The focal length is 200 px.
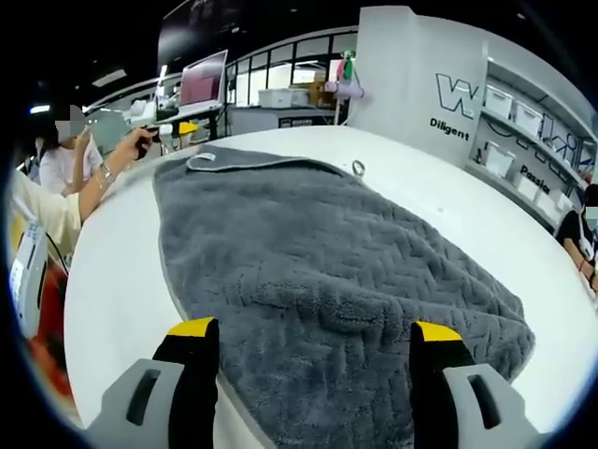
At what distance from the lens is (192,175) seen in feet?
1.110

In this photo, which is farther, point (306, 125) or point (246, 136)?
point (306, 125)

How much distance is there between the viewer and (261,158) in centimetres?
39.7

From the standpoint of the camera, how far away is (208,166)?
372mm

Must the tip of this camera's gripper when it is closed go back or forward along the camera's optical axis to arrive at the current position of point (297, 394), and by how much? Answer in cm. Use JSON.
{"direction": "back", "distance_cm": 3.0}

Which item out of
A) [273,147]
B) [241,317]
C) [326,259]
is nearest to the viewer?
[241,317]

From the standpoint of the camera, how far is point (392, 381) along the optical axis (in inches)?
4.07

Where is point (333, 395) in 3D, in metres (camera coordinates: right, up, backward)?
(0.015, -0.107, -0.098)

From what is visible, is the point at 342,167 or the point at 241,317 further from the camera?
the point at 342,167

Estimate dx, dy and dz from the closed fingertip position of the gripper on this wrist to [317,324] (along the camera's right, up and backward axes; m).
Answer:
(-0.006, -0.012, -0.008)

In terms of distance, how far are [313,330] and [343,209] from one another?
0.169 metres

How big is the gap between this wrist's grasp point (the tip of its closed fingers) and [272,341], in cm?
4.5

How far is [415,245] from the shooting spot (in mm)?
211

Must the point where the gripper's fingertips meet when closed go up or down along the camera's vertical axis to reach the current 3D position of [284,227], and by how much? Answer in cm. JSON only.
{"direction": "up", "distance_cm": 6.2}

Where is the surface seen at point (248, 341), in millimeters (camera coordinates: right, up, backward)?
(-45, -79, -123)

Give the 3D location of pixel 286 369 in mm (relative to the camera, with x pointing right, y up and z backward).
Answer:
(-16, -92, -111)

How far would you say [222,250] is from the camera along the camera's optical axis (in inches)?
7.31

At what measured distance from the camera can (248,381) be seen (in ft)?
0.331

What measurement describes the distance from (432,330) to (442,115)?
2.645 meters

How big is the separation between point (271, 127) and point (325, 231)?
226.1 cm

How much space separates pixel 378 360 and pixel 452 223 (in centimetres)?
28.1

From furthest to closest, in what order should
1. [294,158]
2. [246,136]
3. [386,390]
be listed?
[246,136], [294,158], [386,390]

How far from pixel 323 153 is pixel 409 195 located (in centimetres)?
25.2

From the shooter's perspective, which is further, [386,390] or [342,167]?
[342,167]

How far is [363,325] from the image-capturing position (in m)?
0.130

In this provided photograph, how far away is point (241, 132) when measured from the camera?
2523mm

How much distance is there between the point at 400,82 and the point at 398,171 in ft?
7.652
